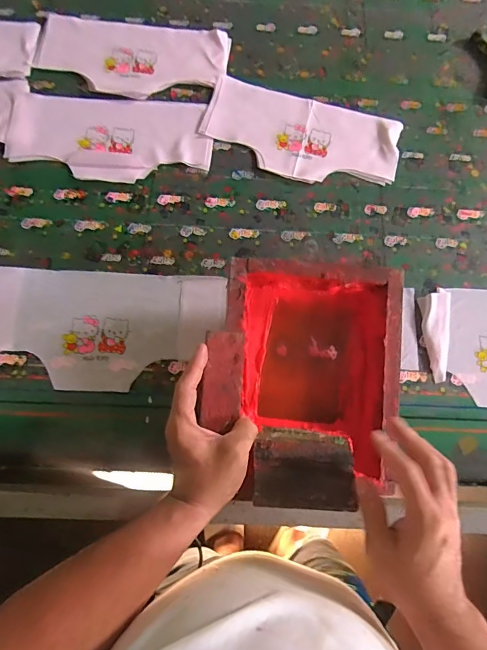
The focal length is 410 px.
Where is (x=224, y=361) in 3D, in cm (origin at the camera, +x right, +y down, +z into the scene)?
(-2.0, 3.9, 44.5)

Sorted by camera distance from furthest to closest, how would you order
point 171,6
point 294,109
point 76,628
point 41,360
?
1. point 171,6
2. point 294,109
3. point 41,360
4. point 76,628

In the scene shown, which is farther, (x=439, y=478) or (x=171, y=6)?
(x=171, y=6)

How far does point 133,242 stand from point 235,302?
0.699ft

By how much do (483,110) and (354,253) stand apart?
1.188 ft

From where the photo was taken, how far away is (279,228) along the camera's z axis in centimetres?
61.1

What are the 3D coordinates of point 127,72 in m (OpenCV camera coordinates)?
(-0.196, -0.424, 0.689)

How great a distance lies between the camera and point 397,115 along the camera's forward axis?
682 mm

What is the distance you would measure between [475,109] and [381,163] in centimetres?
21.1

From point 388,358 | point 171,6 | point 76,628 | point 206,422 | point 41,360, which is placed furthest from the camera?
point 171,6

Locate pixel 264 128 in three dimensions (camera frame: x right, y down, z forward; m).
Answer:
(0.034, -0.316, 0.659)

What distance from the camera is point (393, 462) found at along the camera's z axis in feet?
1.276

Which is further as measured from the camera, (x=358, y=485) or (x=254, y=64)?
(x=254, y=64)

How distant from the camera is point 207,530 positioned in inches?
50.05

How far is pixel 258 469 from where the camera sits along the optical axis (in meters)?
0.448

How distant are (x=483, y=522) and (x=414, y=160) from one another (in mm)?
533

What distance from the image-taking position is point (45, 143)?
645 millimetres

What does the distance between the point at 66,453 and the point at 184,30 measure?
2.388 ft

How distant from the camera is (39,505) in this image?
483 millimetres

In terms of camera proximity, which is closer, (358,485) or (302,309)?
(358,485)

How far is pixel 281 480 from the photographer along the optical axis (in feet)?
1.447

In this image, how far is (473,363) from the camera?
0.558m

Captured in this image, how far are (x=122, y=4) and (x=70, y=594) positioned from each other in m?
0.909
